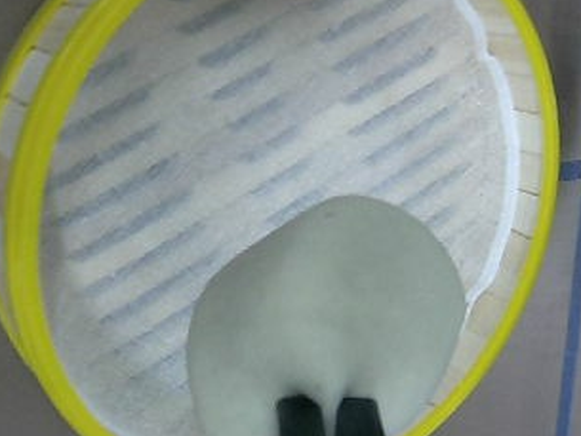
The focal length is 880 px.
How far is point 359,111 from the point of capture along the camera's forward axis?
12.29 inches

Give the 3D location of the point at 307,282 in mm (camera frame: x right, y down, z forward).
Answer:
(3, 13, 174)

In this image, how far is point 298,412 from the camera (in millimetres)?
155

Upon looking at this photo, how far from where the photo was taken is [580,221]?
473mm

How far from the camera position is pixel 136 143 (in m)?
0.28

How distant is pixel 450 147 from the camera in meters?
0.33

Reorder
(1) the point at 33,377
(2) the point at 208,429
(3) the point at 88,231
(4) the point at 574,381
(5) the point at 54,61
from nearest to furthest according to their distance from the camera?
(2) the point at 208,429
(5) the point at 54,61
(3) the point at 88,231
(1) the point at 33,377
(4) the point at 574,381

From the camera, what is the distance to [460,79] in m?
0.33

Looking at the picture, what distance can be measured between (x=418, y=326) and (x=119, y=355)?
0.14m

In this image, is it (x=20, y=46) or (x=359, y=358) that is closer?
(x=359, y=358)

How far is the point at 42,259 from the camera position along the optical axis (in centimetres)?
27.2

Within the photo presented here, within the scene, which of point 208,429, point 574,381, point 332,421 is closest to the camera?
point 332,421

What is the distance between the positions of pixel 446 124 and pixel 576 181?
0.17 metres

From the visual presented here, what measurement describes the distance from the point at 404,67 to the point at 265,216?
73mm

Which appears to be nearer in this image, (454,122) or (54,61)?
(54,61)

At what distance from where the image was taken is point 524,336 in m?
0.47

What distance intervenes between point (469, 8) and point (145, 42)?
12.0 centimetres

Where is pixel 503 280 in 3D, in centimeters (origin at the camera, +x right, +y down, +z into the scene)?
(8.3, 2.4, 35.0)

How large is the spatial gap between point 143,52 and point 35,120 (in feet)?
0.16

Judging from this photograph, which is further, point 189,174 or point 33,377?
point 33,377

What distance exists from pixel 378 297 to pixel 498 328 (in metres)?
0.19

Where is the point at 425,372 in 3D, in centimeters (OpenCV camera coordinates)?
(2.7, 3.1, 18.0)

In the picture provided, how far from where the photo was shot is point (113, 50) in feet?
0.89
